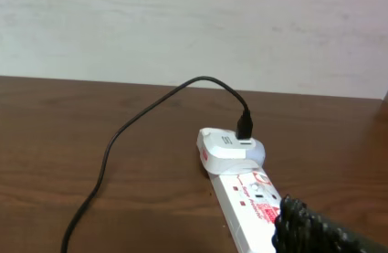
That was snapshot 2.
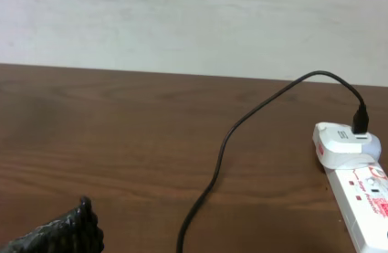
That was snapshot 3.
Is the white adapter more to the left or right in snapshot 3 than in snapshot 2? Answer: right
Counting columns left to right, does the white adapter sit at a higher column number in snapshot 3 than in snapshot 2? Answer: yes
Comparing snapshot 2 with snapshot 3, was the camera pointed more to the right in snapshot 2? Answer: yes
